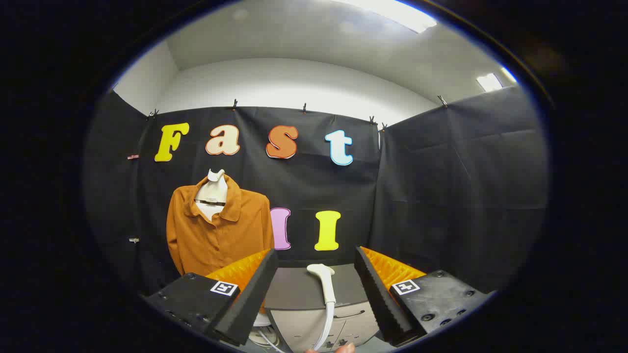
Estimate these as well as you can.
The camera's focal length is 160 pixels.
Question: Give me the range from the camera to the grey tabletop seen at (x=299, y=289).
Answer: around 0.441 m

Question: Say the depth of the white mannequin neck form seen at (x=214, y=191).
Answer: around 0.485 m

Question: need distance the surface at (x=335, y=158) to the white mannequin neck form seen at (x=214, y=191)
Answer: around 0.741 m

Question: How far does the camera sit from the surface at (x=317, y=131)?
Answer: around 1.018 m

Question: how far is the brown-orange shirt seen at (x=218, y=230) from the grey tabletop seen at (x=299, y=289) in real life
Answer: around 0.367 m

Question: The surface at (x=233, y=241) to the surface at (x=268, y=67), how far?
Answer: around 1.526 m

